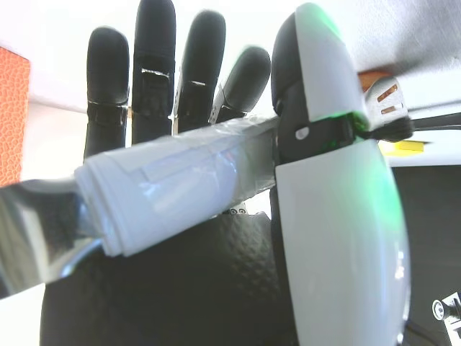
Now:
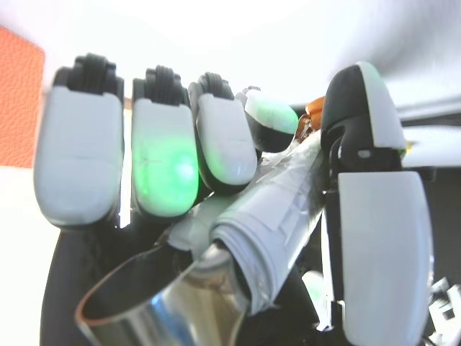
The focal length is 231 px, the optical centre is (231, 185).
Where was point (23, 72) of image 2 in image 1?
[7, 84]
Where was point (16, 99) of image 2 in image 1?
[0, 114]
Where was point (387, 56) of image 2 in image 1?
[400, 55]
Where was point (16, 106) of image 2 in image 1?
[1, 121]
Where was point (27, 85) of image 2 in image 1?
[12, 98]
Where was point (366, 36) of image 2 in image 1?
[377, 33]
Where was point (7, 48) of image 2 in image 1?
out of view
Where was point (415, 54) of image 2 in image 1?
[433, 52]
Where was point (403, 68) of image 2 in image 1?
[418, 67]
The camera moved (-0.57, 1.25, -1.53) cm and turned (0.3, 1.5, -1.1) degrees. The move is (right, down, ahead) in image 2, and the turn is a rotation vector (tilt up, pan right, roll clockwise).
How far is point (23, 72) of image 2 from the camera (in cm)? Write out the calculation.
Same point in image 1: (7, 84)
Lens distortion: too large to triangulate
Depth ≈ 17.8 cm
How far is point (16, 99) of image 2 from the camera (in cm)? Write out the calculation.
Same point in image 1: (0, 114)
Lens distortion: too large to triangulate
Depth ≈ 17.7 cm
